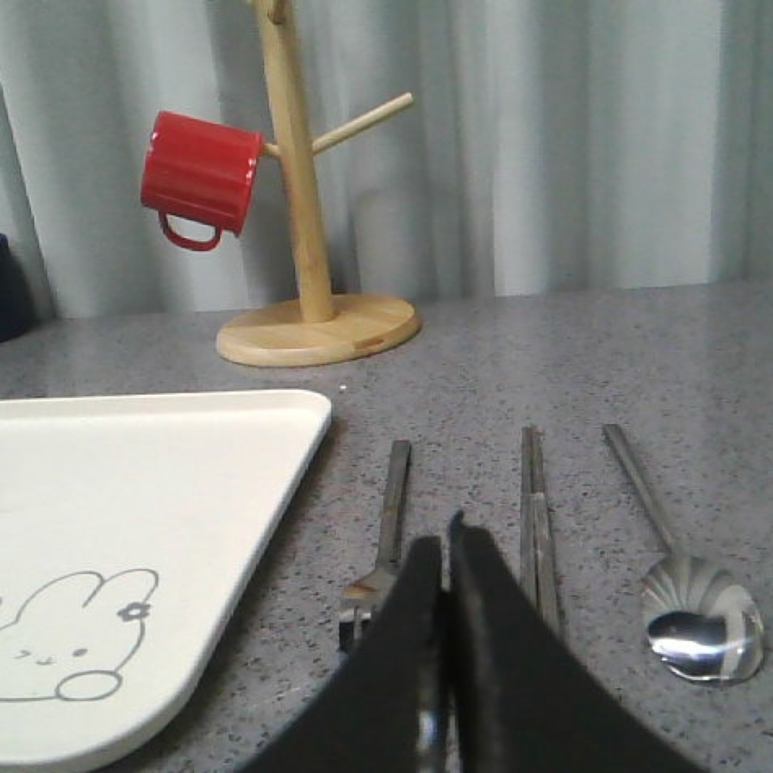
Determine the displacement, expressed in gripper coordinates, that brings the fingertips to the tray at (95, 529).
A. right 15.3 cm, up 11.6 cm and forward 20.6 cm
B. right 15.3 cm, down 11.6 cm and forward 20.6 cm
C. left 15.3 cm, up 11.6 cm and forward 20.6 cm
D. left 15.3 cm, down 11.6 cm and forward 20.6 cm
D
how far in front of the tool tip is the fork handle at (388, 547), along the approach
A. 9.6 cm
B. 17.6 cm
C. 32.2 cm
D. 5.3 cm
B
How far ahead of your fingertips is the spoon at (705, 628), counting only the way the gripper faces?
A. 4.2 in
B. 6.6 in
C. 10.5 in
A
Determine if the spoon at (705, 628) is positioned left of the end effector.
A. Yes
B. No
B
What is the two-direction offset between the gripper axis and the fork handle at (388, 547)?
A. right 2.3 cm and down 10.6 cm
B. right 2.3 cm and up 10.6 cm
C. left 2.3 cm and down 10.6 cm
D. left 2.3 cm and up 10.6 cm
C
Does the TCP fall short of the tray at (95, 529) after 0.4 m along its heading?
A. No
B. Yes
A
